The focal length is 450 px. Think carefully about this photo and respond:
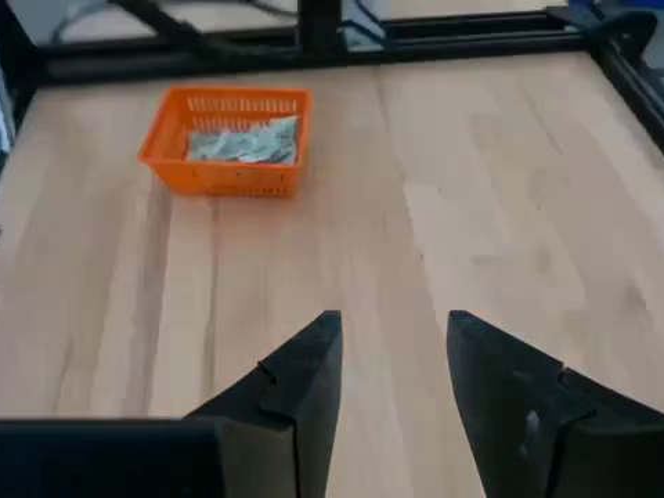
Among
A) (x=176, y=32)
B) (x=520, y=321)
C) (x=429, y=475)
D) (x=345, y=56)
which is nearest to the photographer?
(x=429, y=475)

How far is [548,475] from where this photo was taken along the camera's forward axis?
6.1cm

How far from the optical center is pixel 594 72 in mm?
572

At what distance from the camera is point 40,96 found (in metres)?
0.558

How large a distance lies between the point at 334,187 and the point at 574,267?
0.798 ft

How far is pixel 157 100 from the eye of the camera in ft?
1.807

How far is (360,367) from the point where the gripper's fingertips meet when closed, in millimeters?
258

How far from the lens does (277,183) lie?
0.436 metres

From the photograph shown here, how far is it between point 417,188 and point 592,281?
0.187 metres

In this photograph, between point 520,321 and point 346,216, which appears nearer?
point 520,321

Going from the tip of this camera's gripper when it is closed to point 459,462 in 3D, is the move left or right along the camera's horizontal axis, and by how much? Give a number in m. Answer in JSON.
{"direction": "right", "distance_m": 0.076}

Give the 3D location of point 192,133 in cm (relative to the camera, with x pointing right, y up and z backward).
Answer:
(-15.1, 12.6, -49.8)

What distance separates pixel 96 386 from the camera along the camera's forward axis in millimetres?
352

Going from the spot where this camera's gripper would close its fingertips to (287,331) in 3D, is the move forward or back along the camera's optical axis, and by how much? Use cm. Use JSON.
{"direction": "forward", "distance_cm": 26.6}

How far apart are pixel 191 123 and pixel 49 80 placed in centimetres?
21.4

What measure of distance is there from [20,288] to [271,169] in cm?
24.5

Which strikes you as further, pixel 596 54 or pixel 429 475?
pixel 596 54

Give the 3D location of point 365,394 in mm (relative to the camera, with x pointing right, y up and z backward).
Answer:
(26, -112, -343)

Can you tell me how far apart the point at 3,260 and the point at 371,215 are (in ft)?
1.128

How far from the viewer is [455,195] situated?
17.91 inches

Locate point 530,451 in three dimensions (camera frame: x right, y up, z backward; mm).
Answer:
(30, -31, -66)

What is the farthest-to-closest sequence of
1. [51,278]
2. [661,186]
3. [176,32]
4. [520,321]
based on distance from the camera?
[176,32] → [661,186] → [51,278] → [520,321]

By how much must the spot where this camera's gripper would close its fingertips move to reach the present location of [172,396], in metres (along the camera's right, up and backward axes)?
(-0.137, -0.093, -0.237)

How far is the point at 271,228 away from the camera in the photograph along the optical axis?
1.431ft

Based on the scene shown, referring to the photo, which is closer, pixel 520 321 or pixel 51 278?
pixel 520 321

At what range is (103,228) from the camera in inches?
17.34

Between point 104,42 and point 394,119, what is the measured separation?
385 millimetres
